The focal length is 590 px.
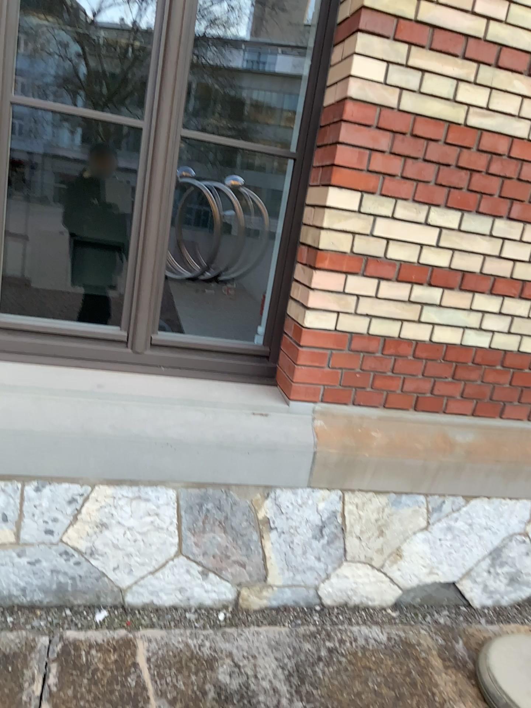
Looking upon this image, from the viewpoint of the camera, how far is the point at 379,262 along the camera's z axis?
83.7 inches

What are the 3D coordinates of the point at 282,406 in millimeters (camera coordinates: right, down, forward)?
(66, 227, 2211)

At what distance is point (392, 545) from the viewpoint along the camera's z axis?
7.75 feet

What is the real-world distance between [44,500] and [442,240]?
5.50ft

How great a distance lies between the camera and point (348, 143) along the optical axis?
78.7 inches

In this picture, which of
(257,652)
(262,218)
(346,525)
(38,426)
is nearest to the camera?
(38,426)

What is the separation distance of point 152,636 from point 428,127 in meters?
2.01

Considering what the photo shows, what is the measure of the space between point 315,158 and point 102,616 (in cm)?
182

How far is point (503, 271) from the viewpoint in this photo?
2.24 m

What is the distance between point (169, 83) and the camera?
204cm

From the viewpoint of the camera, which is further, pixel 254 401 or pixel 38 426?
pixel 254 401

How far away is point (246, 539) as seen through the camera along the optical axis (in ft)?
7.26

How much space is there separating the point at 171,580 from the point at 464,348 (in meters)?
1.43

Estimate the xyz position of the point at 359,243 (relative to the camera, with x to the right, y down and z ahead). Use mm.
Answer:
(340, -368, 2098)

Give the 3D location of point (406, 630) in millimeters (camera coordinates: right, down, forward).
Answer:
(552, 1104, 2279)

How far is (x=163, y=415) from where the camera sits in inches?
80.8

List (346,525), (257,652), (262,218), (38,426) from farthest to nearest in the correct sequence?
1. (262,218)
2. (346,525)
3. (257,652)
4. (38,426)

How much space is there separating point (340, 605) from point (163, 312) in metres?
1.37

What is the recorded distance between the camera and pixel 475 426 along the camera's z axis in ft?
7.84

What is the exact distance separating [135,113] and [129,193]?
276 millimetres

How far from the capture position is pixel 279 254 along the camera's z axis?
7.54 ft

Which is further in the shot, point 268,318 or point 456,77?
point 268,318
